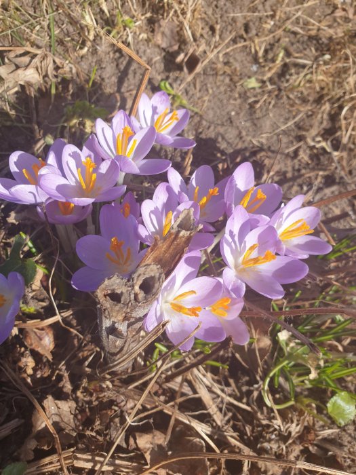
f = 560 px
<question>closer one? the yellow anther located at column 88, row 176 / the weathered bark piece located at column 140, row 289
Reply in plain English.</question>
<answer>The weathered bark piece, it seems.</answer>
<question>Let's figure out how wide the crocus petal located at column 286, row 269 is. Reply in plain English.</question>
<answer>About 1.6cm.</answer>
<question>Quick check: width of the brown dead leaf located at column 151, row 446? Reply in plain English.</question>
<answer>Close to 2.3cm.</answer>
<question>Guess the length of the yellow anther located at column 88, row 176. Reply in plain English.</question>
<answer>Best guess, 2.1cm.</answer>
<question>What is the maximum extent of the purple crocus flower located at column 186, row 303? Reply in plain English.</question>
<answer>About 5.5cm.</answer>
